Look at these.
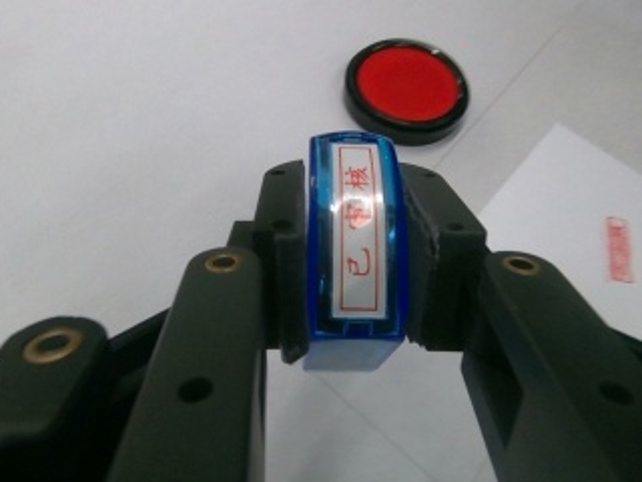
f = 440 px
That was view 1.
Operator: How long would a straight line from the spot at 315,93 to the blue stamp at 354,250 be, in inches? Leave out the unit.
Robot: 7
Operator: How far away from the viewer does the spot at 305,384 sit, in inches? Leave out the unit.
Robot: 7
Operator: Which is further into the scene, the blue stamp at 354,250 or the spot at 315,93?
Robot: spot at 315,93
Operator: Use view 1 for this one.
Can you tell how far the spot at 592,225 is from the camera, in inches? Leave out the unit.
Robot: 9
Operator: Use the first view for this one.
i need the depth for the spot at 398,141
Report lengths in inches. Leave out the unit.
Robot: 9
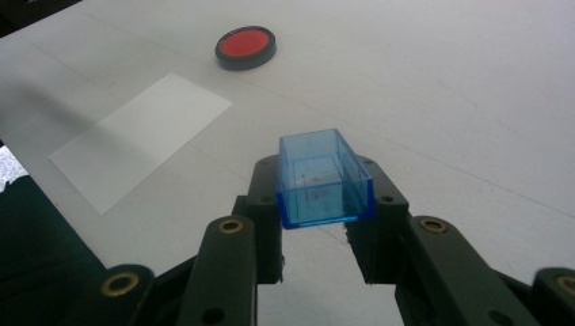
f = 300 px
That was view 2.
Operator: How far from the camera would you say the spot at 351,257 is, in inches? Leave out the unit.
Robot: 7
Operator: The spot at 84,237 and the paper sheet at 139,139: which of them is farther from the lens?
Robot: paper sheet at 139,139
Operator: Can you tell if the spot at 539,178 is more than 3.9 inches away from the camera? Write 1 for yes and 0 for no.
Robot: 1
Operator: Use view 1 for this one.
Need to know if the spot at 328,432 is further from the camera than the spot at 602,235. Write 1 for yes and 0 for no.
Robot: 0
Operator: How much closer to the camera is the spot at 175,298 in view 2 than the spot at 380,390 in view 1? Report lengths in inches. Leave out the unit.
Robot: 4
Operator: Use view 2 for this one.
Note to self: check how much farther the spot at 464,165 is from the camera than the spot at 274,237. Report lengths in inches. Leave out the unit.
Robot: 5
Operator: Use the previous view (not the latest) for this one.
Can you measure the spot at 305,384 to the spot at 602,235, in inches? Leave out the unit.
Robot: 6
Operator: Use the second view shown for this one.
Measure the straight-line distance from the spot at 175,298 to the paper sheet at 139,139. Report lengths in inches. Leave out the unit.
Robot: 10
